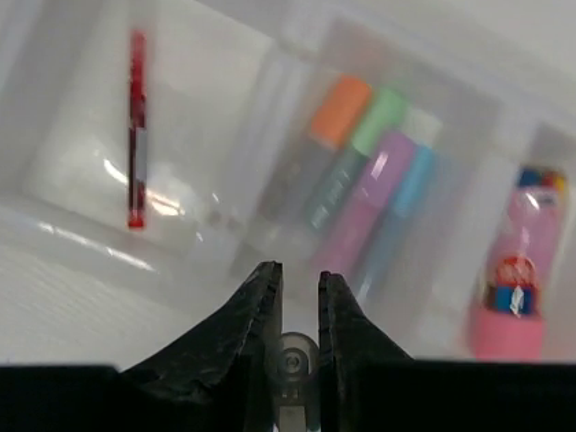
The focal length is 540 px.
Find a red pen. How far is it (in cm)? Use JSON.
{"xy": [137, 150], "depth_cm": 31.5}
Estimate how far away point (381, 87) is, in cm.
33.5
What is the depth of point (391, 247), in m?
0.330
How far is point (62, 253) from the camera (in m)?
0.278
